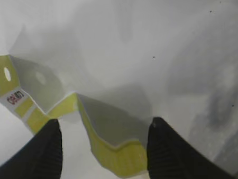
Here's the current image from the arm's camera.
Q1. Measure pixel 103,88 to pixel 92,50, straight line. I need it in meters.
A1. 0.025

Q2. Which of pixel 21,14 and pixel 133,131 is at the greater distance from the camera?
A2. pixel 133,131

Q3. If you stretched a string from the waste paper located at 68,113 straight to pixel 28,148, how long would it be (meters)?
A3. 0.076

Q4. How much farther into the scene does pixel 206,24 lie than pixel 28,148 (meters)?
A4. 0.078

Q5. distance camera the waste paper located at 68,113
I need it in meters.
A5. 0.165

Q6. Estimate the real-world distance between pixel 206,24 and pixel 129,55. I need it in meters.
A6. 0.053

